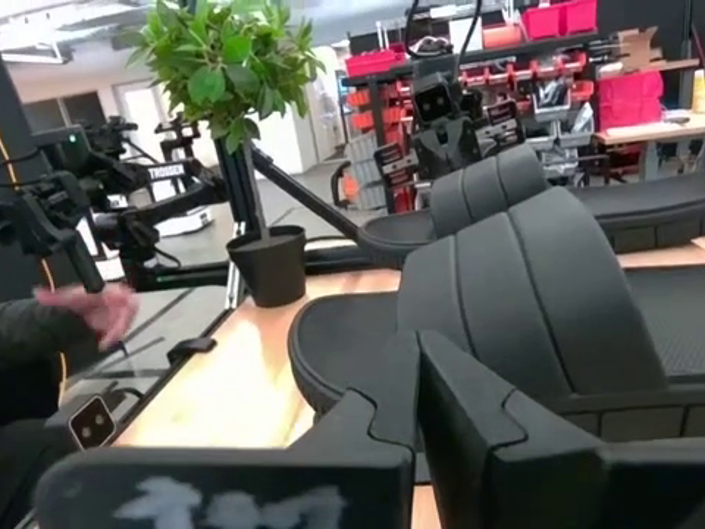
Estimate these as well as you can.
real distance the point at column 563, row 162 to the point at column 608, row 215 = 174 centimeters
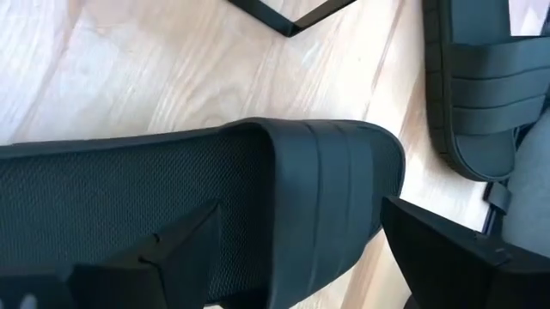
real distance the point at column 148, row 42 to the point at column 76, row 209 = 9 centimeters
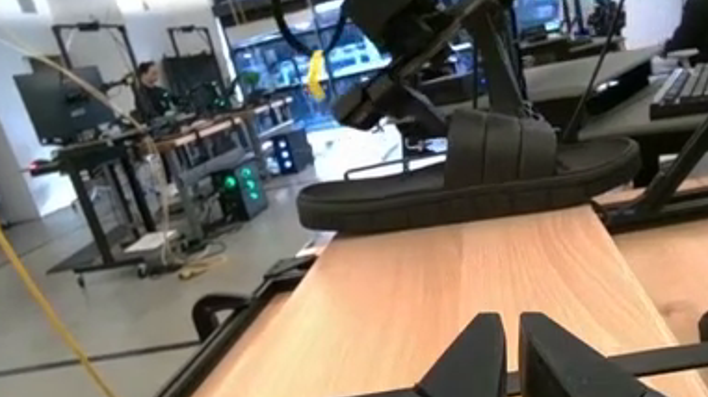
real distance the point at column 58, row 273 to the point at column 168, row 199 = 85 centimeters
